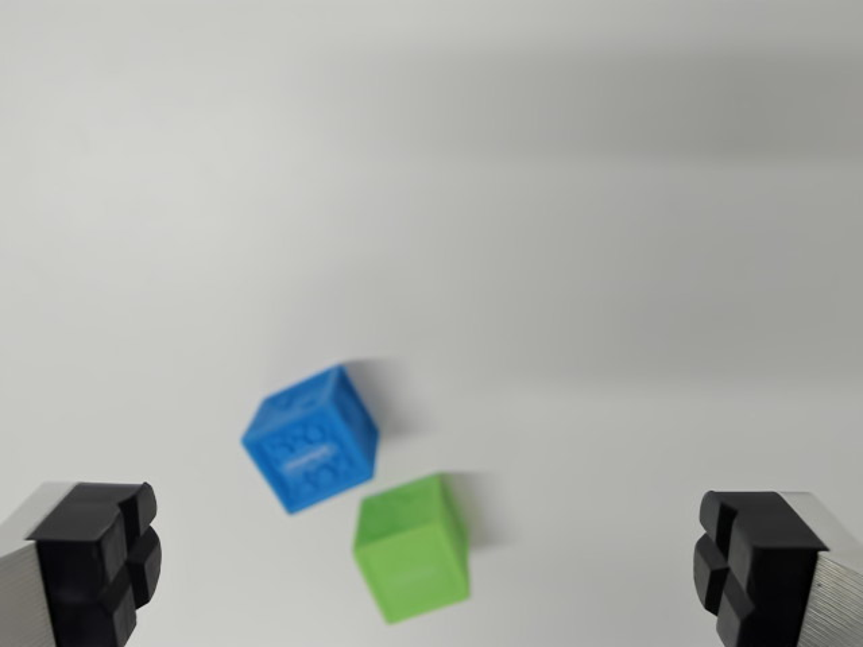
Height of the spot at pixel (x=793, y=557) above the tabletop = 12 inches
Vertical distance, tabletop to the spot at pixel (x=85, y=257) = 0 inches
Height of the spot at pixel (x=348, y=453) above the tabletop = 2 inches
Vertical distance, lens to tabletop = 15 inches
